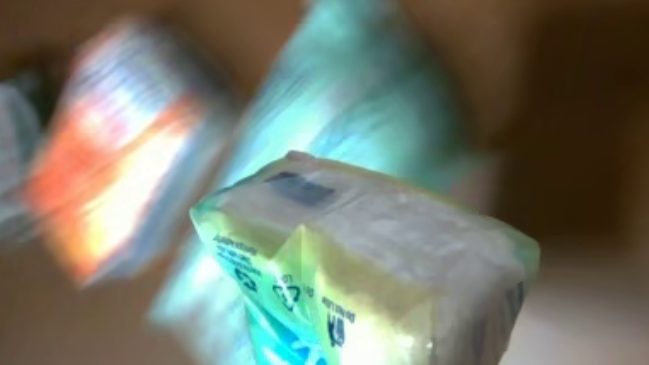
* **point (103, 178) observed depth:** 194 millimetres.
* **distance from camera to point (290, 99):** 185 millimetres.
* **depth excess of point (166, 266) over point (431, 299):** 152 millimetres.
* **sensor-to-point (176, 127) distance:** 185 millimetres.
